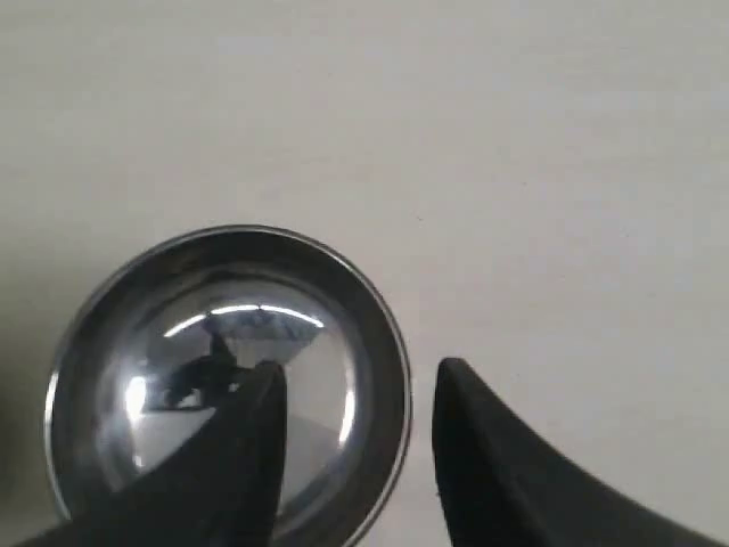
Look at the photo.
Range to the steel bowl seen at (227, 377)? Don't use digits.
twenty-seven centimetres

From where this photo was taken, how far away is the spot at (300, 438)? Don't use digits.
twenty-seven centimetres

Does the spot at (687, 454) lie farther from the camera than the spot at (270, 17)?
nope

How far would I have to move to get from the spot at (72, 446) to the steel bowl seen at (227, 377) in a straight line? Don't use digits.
seven centimetres

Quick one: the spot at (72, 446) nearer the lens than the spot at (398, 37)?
yep

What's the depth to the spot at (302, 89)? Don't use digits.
thirty-one centimetres

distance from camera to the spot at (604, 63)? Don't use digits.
thirty-one centimetres

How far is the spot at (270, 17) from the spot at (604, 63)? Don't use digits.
nineteen centimetres

